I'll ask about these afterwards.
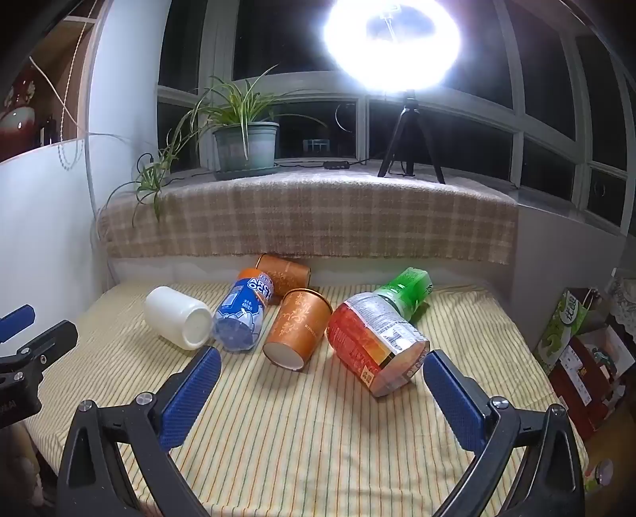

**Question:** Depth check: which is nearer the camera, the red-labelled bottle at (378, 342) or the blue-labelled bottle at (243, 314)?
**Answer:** The red-labelled bottle sits closer.

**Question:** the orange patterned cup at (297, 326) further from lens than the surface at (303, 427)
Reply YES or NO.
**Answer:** YES

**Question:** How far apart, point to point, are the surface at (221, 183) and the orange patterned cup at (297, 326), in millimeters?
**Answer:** That's roughly 292 mm.

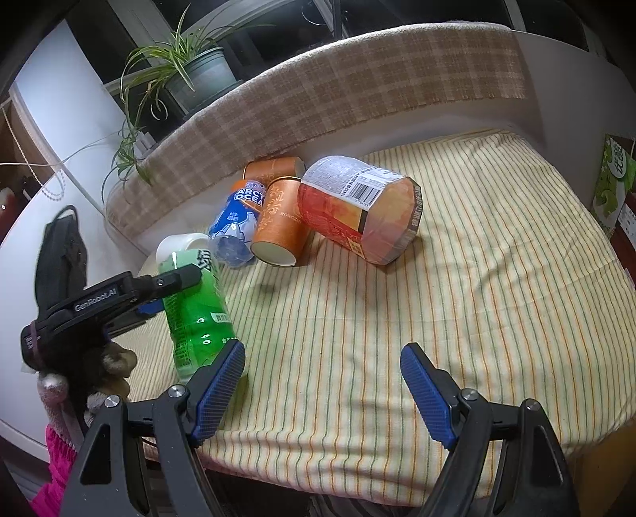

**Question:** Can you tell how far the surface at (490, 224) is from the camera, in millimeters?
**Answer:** Roughly 193 mm.

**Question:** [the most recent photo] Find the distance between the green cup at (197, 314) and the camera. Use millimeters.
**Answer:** Roughly 180 mm.

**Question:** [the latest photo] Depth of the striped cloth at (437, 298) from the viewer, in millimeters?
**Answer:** Looks like 183 mm.

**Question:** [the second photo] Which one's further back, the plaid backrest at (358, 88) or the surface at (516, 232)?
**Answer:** The plaid backrest at (358, 88), it's more distant.

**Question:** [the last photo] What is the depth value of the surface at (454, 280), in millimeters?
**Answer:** About 183 mm.

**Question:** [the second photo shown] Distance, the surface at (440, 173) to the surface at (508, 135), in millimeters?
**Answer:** roughly 170 mm

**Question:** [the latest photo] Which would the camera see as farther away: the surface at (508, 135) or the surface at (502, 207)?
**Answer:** the surface at (508, 135)

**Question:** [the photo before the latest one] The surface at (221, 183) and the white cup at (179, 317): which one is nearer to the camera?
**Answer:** The white cup at (179, 317) is in front.

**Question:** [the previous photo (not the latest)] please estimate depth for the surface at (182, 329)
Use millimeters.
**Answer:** Around 269 mm.

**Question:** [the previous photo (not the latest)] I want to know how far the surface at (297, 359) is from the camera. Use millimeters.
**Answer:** The surface at (297, 359) sits about 264 mm away.

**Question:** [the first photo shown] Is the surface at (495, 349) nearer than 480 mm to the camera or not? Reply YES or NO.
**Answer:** YES

